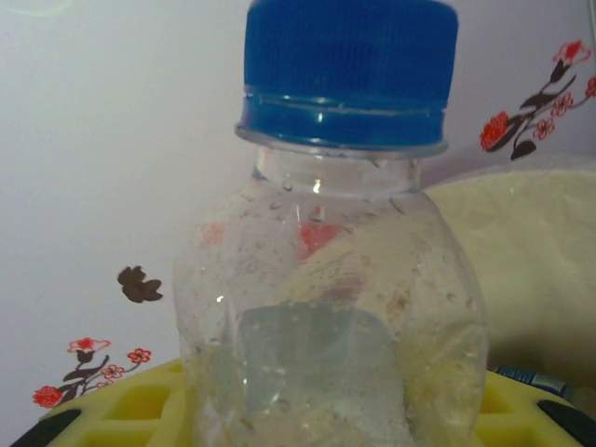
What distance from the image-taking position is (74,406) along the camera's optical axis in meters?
0.065

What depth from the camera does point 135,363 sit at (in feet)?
1.147

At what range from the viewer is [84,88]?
0.721ft

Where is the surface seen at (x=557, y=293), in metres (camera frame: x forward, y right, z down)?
(0.234, 0.167, 0.045)

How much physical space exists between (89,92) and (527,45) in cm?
31.0

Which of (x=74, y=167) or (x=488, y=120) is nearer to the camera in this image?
(x=74, y=167)

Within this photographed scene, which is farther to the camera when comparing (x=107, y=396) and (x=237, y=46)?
(x=237, y=46)

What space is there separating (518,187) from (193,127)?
0.201 m

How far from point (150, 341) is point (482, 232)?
0.978 ft

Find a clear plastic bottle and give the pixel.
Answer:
(327, 307)

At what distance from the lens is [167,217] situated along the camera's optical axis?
0.277 meters

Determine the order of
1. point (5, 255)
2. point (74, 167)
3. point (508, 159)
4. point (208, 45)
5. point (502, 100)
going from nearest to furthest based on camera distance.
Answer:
point (208, 45)
point (74, 167)
point (5, 255)
point (502, 100)
point (508, 159)

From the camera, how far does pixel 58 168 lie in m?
0.241

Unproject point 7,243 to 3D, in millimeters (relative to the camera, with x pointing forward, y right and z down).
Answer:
(261, -213, 14)

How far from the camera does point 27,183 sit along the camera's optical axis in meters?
0.242

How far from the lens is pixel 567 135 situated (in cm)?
32.5

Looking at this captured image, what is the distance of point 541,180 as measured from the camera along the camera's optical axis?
0.174 metres

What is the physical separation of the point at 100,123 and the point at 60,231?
0.091m
